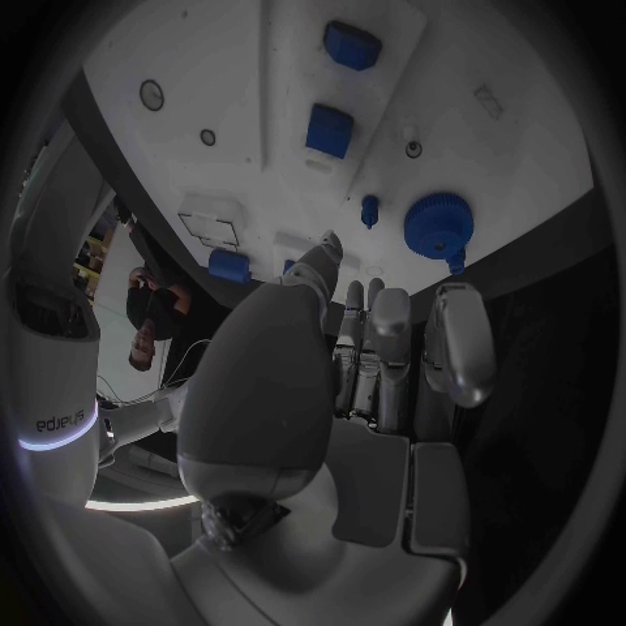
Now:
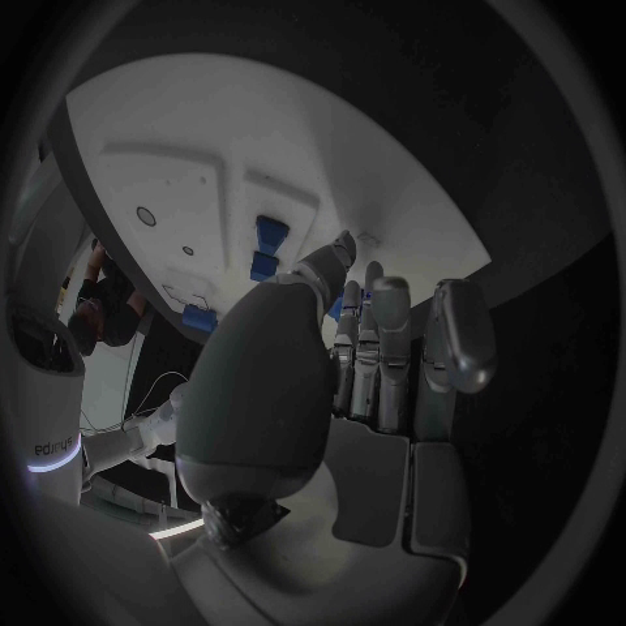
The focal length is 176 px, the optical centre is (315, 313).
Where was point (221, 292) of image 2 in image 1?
[255, 222]
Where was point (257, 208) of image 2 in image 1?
[329, 9]
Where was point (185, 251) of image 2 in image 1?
[204, 139]
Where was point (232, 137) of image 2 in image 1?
out of view
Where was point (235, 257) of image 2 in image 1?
[278, 139]
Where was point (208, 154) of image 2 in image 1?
out of view
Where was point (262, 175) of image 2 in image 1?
out of view
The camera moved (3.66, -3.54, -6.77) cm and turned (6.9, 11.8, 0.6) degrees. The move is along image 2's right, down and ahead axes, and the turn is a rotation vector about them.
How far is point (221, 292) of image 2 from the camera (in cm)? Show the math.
Match in image 1: (255, 222)
Lens distortion: too large to triangulate
Depth by eye ≈ 23.7 cm
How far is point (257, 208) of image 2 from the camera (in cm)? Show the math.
Match in image 1: (329, 9)
Lens distortion: too large to triangulate
Depth by eye ≈ 10.6 cm
